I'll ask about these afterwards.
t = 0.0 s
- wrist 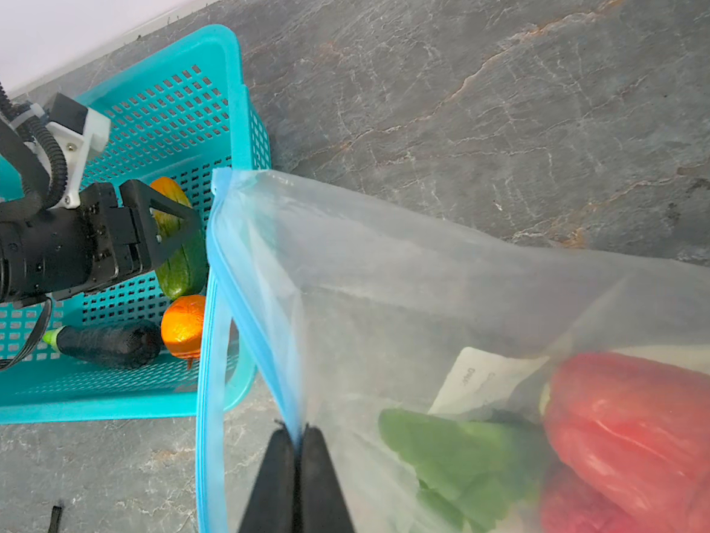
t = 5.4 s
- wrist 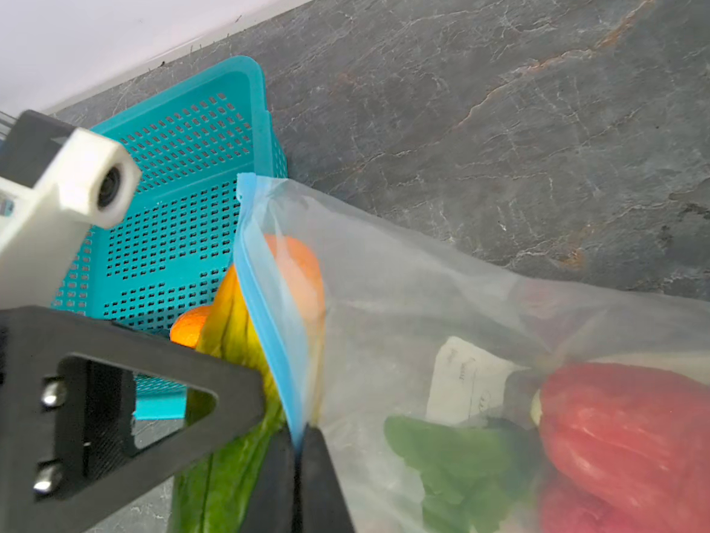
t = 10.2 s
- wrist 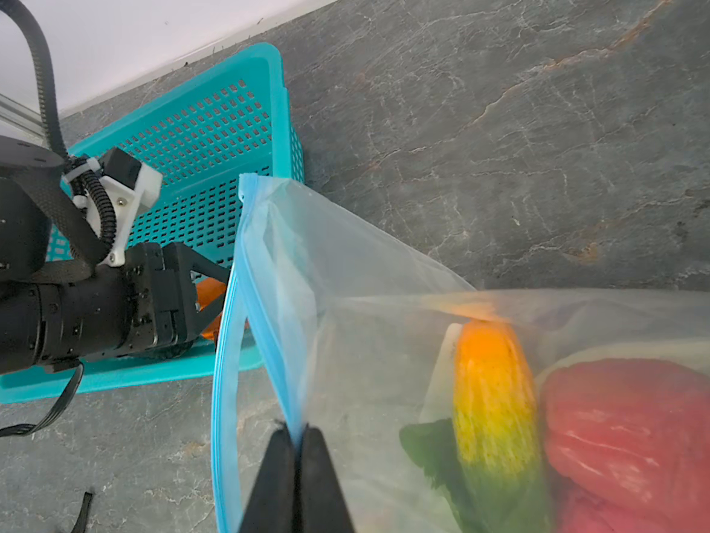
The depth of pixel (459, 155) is 361 mm.
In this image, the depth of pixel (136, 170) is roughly 289 mm.
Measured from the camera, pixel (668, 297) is 292 mm away.
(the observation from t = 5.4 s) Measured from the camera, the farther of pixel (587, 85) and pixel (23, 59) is pixel (23, 59).
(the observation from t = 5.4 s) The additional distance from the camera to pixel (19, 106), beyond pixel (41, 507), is 513 mm.
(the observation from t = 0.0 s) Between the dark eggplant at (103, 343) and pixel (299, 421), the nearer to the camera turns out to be pixel (299, 421).
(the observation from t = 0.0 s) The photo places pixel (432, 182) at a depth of 324 mm.
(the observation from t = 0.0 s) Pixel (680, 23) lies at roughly 284 mm from the camera.
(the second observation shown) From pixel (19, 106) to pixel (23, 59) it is 141 mm.
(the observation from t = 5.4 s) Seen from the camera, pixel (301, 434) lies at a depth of 91 mm.
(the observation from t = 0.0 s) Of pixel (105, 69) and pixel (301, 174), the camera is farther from pixel (105, 69).
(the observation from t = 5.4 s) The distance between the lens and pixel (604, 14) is 330 mm.
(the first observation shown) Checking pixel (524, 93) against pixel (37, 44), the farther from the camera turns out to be pixel (37, 44).
